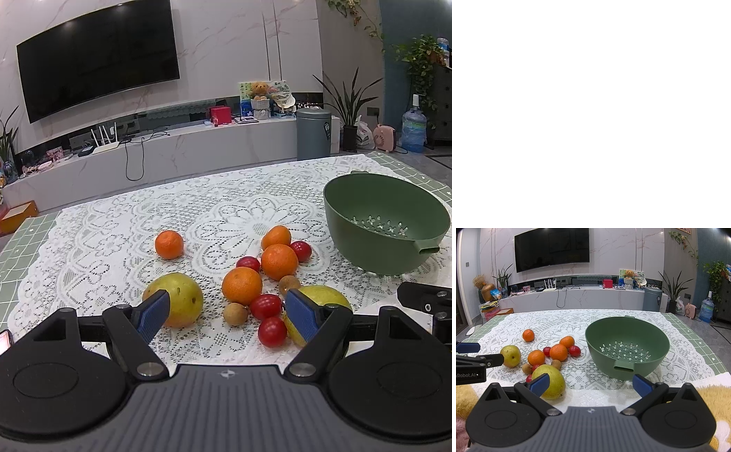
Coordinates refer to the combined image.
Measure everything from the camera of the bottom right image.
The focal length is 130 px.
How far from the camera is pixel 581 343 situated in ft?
1.304

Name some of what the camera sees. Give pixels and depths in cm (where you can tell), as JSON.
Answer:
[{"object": "empty green colander bowl", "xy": [627, 347], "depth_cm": 37.3}, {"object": "TV console", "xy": [576, 297], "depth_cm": 172.4}, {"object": "bin", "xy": [652, 299], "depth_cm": 144.5}, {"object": "yellow furry cover", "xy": [714, 393]}]

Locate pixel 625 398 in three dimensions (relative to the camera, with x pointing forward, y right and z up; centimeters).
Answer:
(23.5, 6.8, -11.0)

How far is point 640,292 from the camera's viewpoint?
162.5 cm

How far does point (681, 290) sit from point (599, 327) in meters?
2.307

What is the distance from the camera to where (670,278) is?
1656mm

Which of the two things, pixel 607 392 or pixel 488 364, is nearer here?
pixel 488 364

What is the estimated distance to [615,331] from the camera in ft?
1.219

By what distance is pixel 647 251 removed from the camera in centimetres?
147.0

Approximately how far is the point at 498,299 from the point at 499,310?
212 millimetres

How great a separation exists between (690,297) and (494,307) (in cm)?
354.9

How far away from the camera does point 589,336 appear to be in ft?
1.011

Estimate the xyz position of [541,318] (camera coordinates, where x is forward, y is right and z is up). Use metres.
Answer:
(0.577, -0.237, 0.120)

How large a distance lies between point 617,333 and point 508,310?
2045mm

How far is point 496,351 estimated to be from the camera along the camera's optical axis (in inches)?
14.48

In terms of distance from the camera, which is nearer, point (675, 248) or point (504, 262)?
point (675, 248)

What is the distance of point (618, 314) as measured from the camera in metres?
0.602

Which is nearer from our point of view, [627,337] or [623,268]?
[627,337]
